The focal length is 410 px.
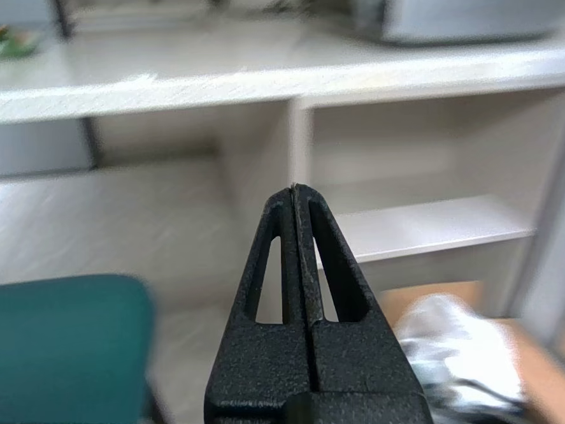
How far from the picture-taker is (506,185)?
1026mm

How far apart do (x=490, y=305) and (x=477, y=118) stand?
506 mm

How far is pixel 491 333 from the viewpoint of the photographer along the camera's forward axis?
876 millimetres

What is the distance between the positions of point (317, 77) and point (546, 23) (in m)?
0.508

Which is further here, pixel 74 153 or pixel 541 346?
pixel 74 153

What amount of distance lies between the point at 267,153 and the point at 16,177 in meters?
1.970

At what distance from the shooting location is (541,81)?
74.7cm

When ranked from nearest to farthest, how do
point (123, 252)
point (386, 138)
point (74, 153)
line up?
point (386, 138) < point (123, 252) < point (74, 153)

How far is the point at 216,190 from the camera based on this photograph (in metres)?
2.103

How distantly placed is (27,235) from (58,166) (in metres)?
0.660

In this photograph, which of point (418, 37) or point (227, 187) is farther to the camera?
point (227, 187)

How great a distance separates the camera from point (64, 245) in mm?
1690

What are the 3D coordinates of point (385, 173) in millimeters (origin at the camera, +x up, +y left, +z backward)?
(109, -291, -1184)

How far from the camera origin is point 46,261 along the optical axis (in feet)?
5.261

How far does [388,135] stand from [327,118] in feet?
0.615

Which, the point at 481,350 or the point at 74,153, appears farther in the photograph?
the point at 74,153

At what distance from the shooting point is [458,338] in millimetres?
911

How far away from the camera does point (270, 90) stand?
628mm

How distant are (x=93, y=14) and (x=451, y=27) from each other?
2.189 metres

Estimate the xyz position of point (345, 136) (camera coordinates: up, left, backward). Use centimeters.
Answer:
(20.2, -16.5, -110.0)

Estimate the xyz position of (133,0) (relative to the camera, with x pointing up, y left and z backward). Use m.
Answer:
(1.339, 0.946, -2.530)

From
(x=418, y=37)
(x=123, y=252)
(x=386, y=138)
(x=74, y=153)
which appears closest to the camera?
(x=418, y=37)

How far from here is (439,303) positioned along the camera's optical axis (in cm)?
87.4
